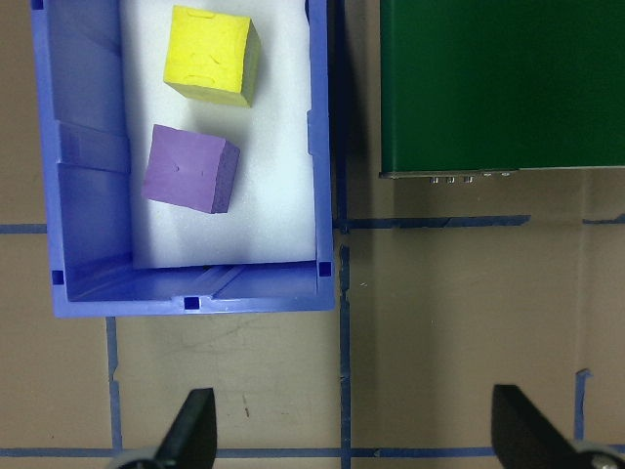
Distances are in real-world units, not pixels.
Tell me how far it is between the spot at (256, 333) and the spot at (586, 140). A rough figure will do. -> Estimated: 285 mm.
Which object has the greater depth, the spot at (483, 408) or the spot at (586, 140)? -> The spot at (483, 408) is the more distant one.
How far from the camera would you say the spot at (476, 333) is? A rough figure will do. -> Its depth is about 379 mm.
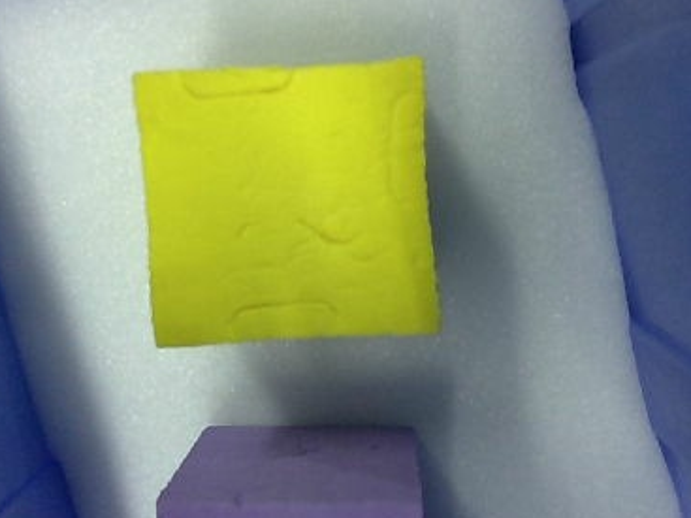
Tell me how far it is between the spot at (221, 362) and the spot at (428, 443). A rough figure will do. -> Estimated: 64 mm.
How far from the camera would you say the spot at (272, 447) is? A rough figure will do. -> Its depth is about 230 mm.
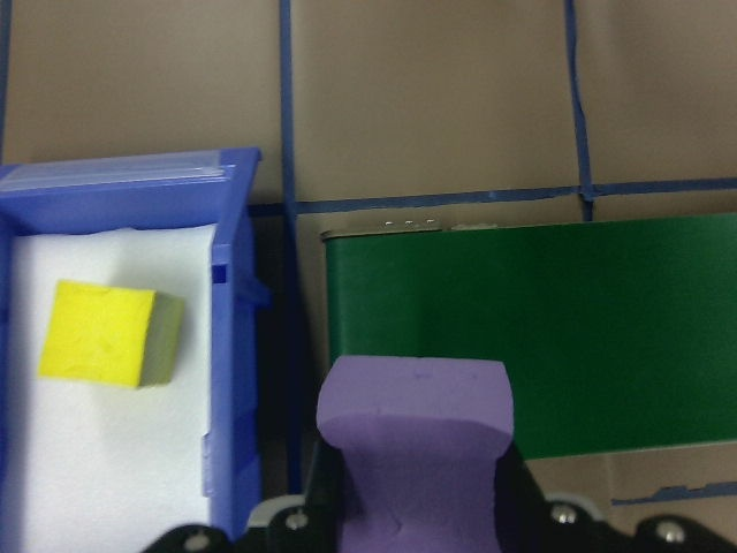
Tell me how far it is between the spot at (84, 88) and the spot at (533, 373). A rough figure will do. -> Estimated: 358 mm.
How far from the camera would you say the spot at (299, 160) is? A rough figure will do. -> Its depth is about 372 mm.
